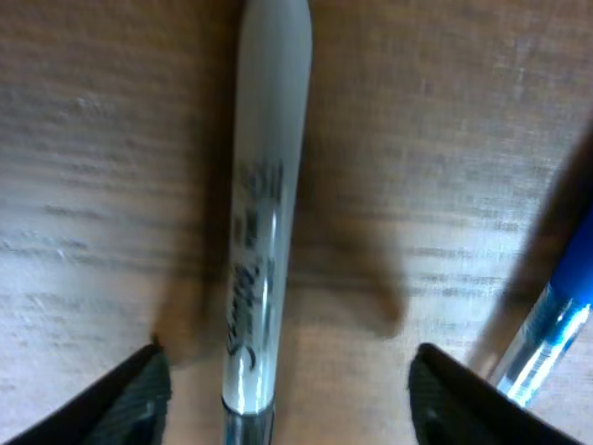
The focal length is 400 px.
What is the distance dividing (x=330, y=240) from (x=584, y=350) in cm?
8.3

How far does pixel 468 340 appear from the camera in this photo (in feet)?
0.342

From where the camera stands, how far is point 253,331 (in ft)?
0.264

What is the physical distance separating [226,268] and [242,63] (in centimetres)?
4.3

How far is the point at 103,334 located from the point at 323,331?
0.171 feet

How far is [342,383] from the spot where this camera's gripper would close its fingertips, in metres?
0.022

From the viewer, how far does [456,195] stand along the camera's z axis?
83 millimetres

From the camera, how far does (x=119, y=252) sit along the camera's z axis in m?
0.083

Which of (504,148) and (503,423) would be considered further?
(504,148)

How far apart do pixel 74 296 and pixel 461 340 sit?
0.094m

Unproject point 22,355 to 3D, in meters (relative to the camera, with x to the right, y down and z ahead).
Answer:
(-0.065, 0.032, 0.094)

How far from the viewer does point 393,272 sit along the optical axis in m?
0.091

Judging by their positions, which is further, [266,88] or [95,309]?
[95,309]

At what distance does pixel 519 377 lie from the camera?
0.101 metres

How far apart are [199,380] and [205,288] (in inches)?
1.19

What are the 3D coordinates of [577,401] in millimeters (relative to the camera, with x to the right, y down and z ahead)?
(86, 55, 122)

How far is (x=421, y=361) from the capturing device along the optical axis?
86mm

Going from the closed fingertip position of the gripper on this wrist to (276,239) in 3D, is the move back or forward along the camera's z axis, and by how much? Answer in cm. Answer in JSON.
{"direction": "back", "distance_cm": 2.1}

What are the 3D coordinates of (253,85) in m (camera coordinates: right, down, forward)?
(-0.007, -0.022, 0.064)

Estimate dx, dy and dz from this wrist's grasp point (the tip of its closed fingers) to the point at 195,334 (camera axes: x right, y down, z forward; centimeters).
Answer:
(-2.3, -0.7, 0.0)

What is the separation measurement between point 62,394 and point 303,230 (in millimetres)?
77

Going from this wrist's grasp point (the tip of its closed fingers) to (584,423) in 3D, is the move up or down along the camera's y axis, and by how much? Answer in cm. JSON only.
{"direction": "down", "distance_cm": 3.1}

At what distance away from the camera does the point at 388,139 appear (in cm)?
7.5

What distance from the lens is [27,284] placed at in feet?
0.278
